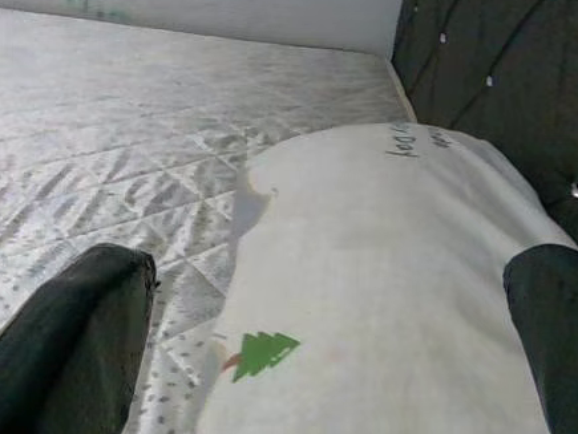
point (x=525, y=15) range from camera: 63.1 cm
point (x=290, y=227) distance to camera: 45.6 cm
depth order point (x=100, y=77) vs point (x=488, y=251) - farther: point (x=100, y=77)
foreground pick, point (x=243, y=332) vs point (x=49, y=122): point (x=243, y=332)
